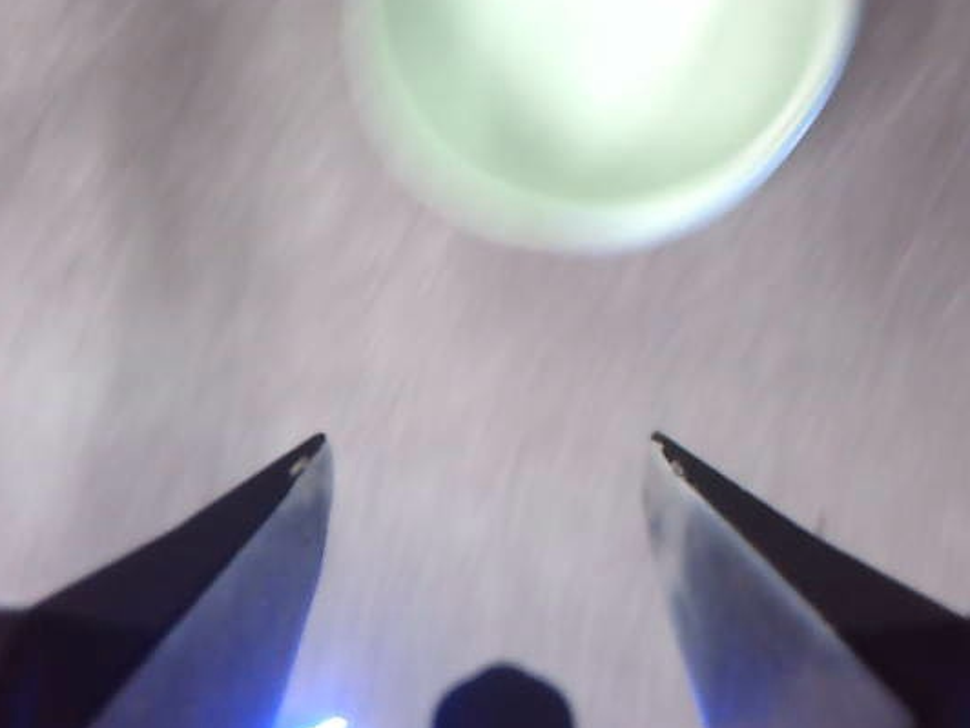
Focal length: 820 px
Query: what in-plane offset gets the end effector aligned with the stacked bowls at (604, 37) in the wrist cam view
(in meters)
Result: 0.043 m to the right; 0.051 m up
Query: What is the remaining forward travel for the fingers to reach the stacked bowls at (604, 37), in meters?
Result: 0.206 m
